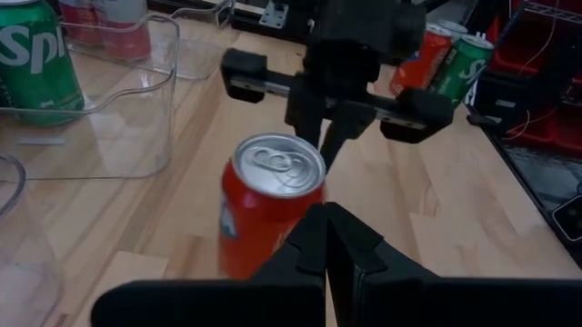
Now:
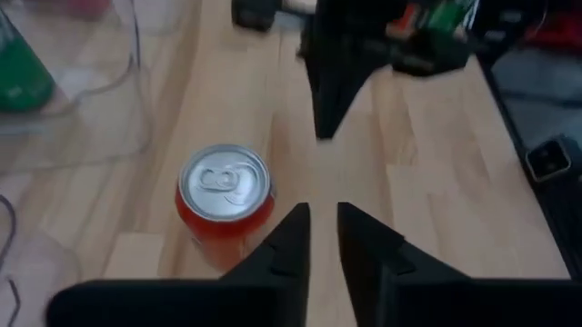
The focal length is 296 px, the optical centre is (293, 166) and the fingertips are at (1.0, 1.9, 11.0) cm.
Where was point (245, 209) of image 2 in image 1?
[296, 191]
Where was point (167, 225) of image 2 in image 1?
[172, 248]
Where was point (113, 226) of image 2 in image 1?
[113, 243]
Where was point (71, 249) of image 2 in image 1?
[60, 262]
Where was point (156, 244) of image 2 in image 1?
[159, 267]
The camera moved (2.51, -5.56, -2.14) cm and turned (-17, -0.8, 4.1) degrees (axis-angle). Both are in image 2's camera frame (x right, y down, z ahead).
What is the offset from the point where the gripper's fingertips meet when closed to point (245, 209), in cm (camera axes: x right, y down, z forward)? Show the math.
In image 1: (296, 191)
Lens distortion: small
Corrected for the turn = (296, 191) rotated by (17, 0.8, -4.1) degrees = (299, 102)
Parallax in y = 102 − 209 = -107 px
Pixels from centre = 102 − 166 = -64 px
Depth = (focal length × move down − pixels from centre × move ahead) / parallax = (296 × (-5.56) − (-64) × (-2.14)) / (-107) = (-1645.76 − 136.96) / (-107) = -1782.72 / (-107) = 16.7 cm
Right of the camera = (x − centre x) × depth / focal length = (245 − 293) × 16.7 / 296 = -2.7 cm
Down from the camera = (y − centre y) × depth / focal length = (209 − 166) × 16.7 / 296 = 2.4 cm
From the fingertips = (right, down, depth) − fingertips = (-2.7, 2.4, 16.7) − (1.0, 1.9, 11.0) = (-3.7, 0.5, 5.7) cm
Would the fingertips close on that exact spot? no
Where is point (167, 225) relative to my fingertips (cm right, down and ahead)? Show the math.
In image 1: (172, 248)
Lens distortion: small
Corrected for the turn = (172, 248) rotated by (17, 0.8, -4.1) degrees = (184, 166)
Parallax in y = 166 − 225 = -59 px
Pixels from centre = 166 − 166 = 0 px
Depth = (focal length × move down − pixels from centre × move ahead) / parallax = (296 × (-5.56) − 0 × (-2.14)) / (-59) = (-1645.76 − 0) / (-59) = -1645.76 / (-59) = 27.9 cm
Right of the camera = (x − centre x) × depth / focal length = (167 − 293) × 27.9 / 296 = -11.9 cm
Down from the camera = (y − centre y) × depth / focal length = (225 − 166) × 27.9 / 296 = 5.6 cm
From the fingertips = (right, down, depth) − fingertips = (-11.9, 5.6, 27.9) − (1.0, 1.9, 11.0) = (-12.9, 3.7, 16.9) cm
Would the fingertips close on that exact spot? no
